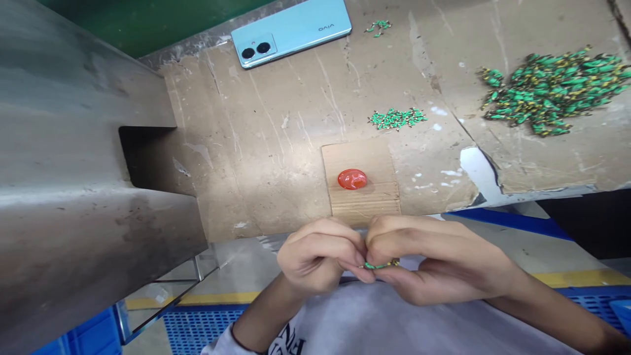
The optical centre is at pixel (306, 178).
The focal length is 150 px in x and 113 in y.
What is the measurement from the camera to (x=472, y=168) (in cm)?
19.4

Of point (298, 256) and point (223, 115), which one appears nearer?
point (298, 256)

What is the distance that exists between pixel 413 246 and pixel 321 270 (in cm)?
8.2

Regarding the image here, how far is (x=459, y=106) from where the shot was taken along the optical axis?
0.191 meters

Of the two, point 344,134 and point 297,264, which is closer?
point 297,264

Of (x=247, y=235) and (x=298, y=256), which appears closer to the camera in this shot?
(x=298, y=256)

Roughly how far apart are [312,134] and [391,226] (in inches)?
7.14

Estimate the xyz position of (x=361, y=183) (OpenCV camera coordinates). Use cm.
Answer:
(6.5, 0.8, 18.1)

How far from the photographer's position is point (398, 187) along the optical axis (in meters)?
0.208

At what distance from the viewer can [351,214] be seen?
0.217 meters

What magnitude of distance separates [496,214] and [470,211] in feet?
0.286

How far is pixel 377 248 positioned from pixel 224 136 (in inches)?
10.88

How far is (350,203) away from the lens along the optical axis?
0.714 feet

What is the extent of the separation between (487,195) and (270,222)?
294mm

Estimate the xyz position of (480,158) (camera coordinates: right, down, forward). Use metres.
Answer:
(0.218, -0.033, 0.192)

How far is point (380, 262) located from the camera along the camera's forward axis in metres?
0.103

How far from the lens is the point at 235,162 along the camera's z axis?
0.248 m

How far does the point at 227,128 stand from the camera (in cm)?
24.6

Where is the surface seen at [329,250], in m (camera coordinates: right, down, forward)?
(0.016, 0.065, 0.106)

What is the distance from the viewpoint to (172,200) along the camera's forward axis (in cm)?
23.3

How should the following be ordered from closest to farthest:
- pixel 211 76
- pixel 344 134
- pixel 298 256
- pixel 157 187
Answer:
pixel 298 256
pixel 344 134
pixel 211 76
pixel 157 187

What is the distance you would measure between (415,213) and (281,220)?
0.621ft

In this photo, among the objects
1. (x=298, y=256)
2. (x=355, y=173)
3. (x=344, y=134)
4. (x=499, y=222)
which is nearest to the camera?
(x=298, y=256)
